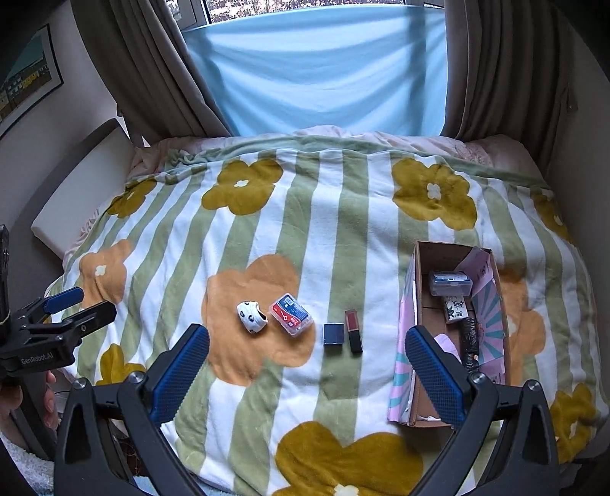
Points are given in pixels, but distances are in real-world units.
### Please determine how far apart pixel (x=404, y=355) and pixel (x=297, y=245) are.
Estimated: 31.6 cm.

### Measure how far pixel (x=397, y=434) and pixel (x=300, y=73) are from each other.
Straight line: 116.3 cm.

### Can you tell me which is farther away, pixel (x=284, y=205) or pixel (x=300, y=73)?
Pixel (x=300, y=73) is more distant.

